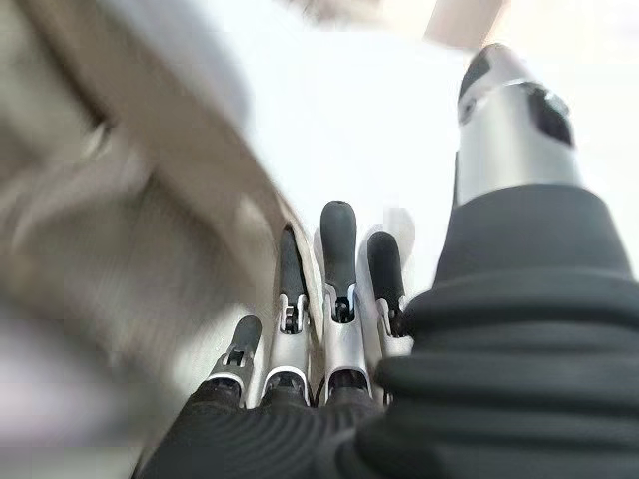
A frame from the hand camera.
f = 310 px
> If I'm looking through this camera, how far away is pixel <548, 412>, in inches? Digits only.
1.6
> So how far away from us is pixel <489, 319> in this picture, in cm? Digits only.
4.9
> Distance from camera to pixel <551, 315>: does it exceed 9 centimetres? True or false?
False.
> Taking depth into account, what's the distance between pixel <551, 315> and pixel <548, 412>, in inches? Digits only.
0.5
